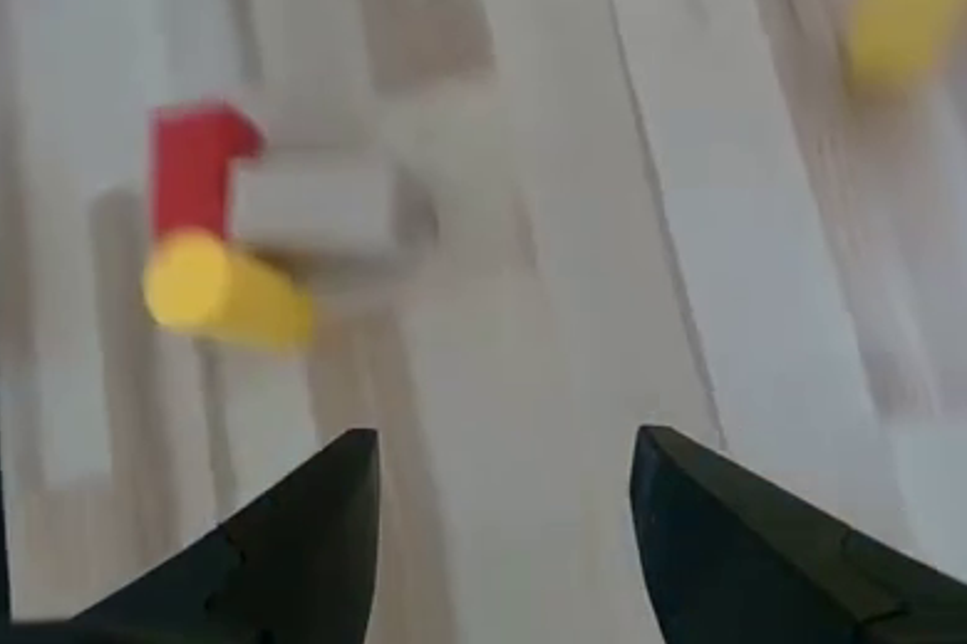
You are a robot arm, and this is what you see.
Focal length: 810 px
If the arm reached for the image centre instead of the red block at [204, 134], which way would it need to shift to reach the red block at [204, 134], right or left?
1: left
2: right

1

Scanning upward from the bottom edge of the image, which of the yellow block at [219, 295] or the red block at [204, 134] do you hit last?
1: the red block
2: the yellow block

1

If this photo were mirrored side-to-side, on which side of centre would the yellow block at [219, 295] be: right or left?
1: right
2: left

1

